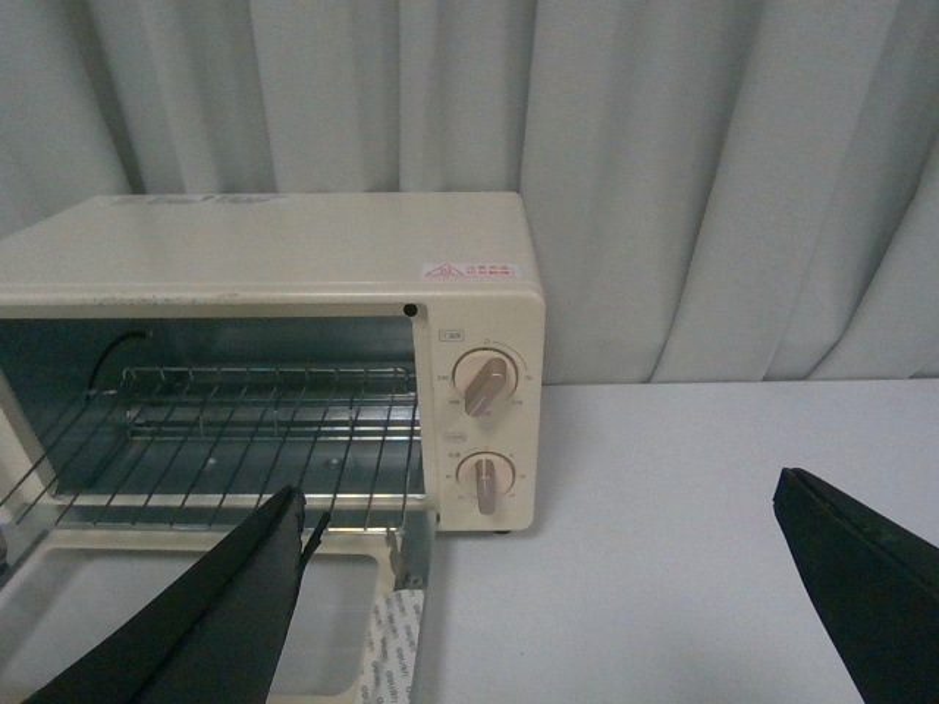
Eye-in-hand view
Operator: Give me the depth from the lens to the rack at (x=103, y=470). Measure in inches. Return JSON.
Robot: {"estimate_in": 16.6}
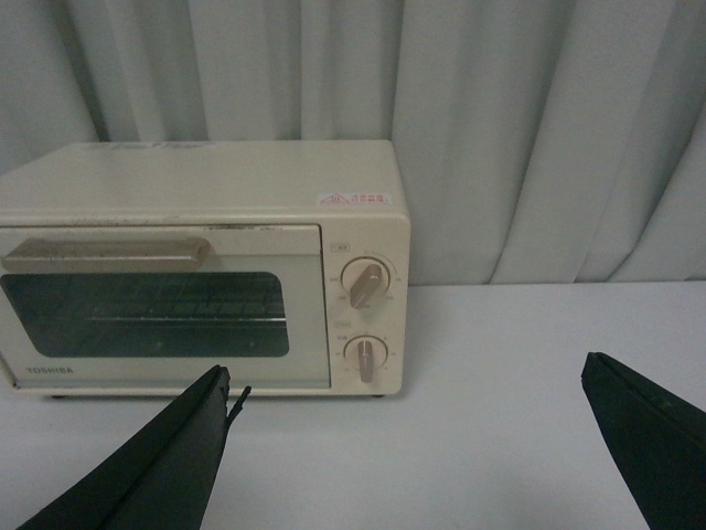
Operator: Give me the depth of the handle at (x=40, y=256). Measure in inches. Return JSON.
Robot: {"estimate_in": 11.4}
